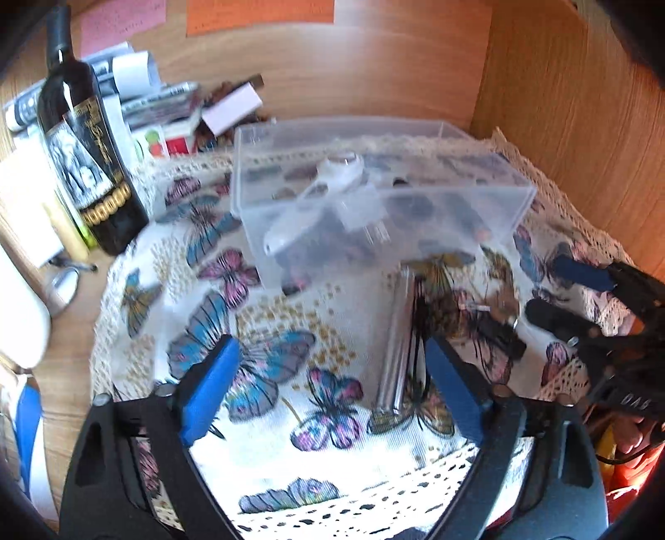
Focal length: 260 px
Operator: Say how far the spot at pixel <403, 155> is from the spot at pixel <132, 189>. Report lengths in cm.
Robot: Roughly 35.7 centimetres
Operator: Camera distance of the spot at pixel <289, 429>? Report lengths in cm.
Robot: Roughly 11.8 centimetres
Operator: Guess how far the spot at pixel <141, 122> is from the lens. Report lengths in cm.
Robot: Roughly 17.7 centimetres
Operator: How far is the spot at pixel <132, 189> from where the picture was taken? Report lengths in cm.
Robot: Roughly 19.8 centimetres
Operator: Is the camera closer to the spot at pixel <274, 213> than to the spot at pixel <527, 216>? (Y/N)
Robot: Y
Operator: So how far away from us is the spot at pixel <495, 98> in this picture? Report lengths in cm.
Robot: Roughly 33.7 centimetres
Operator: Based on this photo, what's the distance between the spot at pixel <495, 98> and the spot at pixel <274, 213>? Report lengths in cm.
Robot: Roughly 50.1 centimetres
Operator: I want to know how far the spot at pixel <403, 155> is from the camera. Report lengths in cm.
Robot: Roughly 34.3 centimetres
